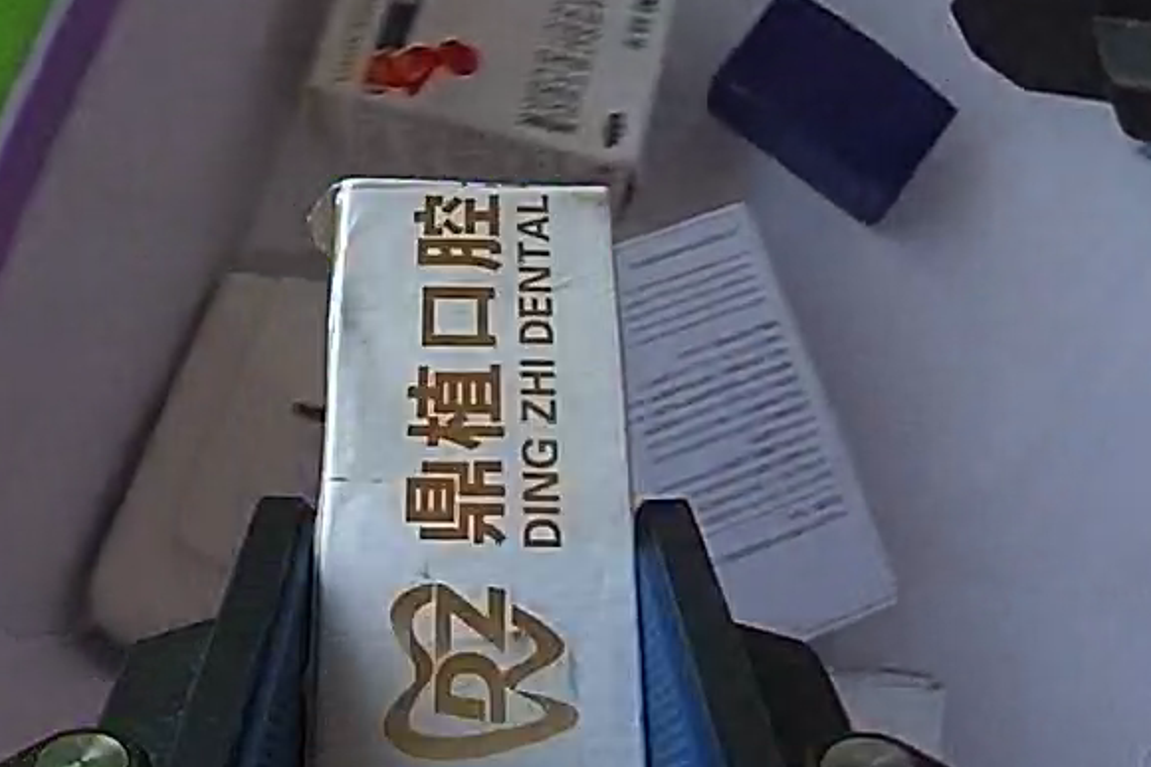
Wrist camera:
Compared with the printed leaflet, is the red-and-white medicine carton at (496, 64) further right or left in the photo? Answer: Left
Which is it in the photo: is the Ding Zhi Dental box at (474, 546) to the left or to the right of the printed leaflet? Answer: Left
Answer right or left: where is the red-and-white medicine carton at (496, 64) relative to the dark blue box at (833, 102) in the photo? Answer: Left
In this wrist-camera image, is the Ding Zhi Dental box at (474, 546) farther from the camera than the printed leaflet or closer to it? Answer: Closer
Please say whether the dark blue box at (833, 102) is too wide for gripper fingers that open to 6 cm. Return a boolean. Answer: False
